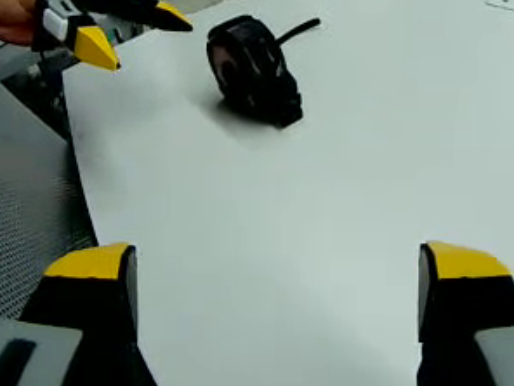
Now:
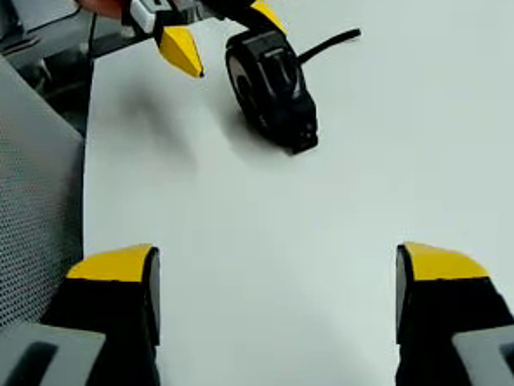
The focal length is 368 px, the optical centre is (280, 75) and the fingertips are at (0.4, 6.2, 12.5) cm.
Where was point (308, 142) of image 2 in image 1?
[294, 115]
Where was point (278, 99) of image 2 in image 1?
[264, 78]
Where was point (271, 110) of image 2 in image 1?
[258, 89]
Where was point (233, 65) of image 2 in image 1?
[217, 52]
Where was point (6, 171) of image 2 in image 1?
[4, 176]
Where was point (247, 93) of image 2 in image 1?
[231, 77]
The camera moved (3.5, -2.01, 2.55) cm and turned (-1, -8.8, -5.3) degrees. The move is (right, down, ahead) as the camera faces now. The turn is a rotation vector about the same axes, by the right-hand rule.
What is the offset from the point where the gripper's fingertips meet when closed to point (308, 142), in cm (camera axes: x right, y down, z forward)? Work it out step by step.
Match in image 1: (294, 115)
Lens distortion: small
Without the rotation = (294, 115) rotated by (1, 8.8, 5.3) degrees = (348, 113)
Parallax in x = 348 - 308 = 40 px
Pixels from centre = 348 - 280 = 68 px
Depth = (focal length · move right - pixels from centre · move ahead) / parallax = (368 · 3.5 - 68 · 2.55) / 40 = (1288 - 173.4) / 40 = 1114.6 / 40 = 27.9 cm
Right of the camera = (x - centre x) · depth / focal length = (308 - 280) · 27.9 / 368 = 2.1 cm
Down from the camera = (y - centre y) · depth / focal length = (142 - 75) · 27.9 / 368 = 5.1 cm
From the fingertips = (right, down, depth) - fingertips = (2.1, 5.1, 27.9) - (0.4, 6.2, 12.5) = (1.7, -1.1, 15.4) cm
Would closing now pinch that exact spot? no
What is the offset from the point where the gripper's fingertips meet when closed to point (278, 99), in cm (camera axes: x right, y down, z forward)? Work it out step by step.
Match in image 1: (264, 78)
Lens distortion: small
Without the rotation = (264, 78) rotated by (1, 8.8, 5.3) degrees = (321, 73)
Parallax in x = 321 - 278 = 43 px
Pixels from centre = 321 - 280 = 41 px
Depth = (focal length · move right - pixels from centre · move ahead) / parallax = (368 · 3.5 - 41 · 2.55) / 43 = (1288 - 104.55) / 43 = 1183.45 / 43 = 27.5 cm
Right of the camera = (x - centre x) · depth / focal length = (278 - 280) · 27.5 / 368 = -0.1 cm
Down from the camera = (y - centre y) · depth / focal length = (99 - 75) · 27.5 / 368 = 1.8 cm
From the fingertips = (right, down, depth) - fingertips = (-0.1, 1.8, 27.5) - (0.4, 6.2, 12.5) = (-0.5, -4.4, 15.0) cm
Would closing now pinch that exact spot? no
